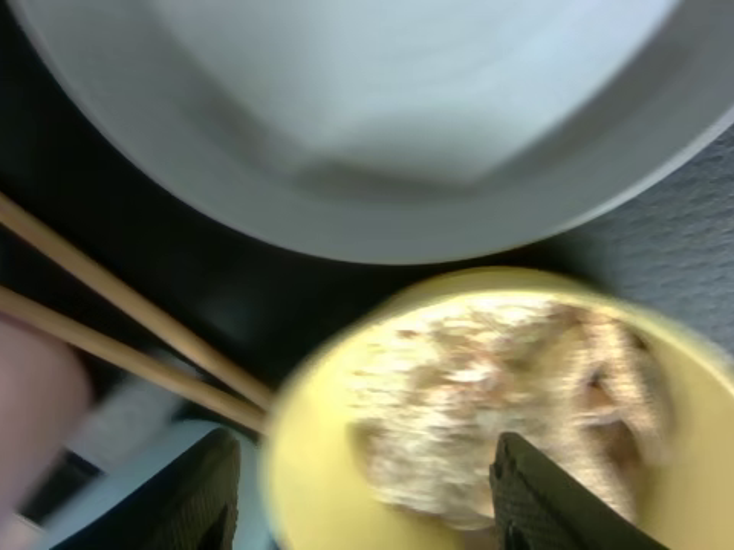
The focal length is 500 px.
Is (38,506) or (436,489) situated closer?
(436,489)

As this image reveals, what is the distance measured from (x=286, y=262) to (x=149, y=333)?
0.195ft

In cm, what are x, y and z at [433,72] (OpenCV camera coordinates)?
(1.7, -5.2, 12.6)

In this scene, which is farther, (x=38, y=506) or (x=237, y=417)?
(x=38, y=506)

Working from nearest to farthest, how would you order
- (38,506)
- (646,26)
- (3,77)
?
(646,26)
(3,77)
(38,506)

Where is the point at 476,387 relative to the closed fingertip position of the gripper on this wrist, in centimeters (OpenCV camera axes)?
(3.2, -0.2, 4.8)

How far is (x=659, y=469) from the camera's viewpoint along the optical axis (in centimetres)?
13.6

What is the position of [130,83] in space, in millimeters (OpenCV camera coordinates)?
(-62, -50, 129)

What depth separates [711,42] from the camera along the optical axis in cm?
10.7

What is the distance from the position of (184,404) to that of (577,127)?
0.523ft

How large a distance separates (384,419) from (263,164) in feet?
0.28

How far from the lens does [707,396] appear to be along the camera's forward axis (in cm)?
11.5

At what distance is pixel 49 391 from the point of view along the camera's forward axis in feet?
0.54

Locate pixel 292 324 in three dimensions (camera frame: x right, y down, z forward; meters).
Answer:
(-0.025, 0.016, 0.164)

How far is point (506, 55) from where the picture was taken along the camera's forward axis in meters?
0.12

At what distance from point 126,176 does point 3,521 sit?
0.11 m

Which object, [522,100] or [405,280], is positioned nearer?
[522,100]

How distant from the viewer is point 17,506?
0.15 meters

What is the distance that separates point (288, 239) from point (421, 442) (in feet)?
0.25

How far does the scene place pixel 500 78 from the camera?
12.4cm

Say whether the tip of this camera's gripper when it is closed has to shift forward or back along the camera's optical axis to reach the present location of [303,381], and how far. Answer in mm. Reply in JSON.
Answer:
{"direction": "forward", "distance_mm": 19}

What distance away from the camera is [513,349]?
0.14 m

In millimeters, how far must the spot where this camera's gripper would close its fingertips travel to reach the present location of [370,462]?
72

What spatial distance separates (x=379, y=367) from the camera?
152 mm

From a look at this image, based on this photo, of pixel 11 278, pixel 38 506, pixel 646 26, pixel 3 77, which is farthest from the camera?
pixel 38 506

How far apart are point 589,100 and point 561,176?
0.065ft

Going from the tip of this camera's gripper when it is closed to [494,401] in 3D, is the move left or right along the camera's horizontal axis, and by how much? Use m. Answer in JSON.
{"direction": "right", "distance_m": 0.037}
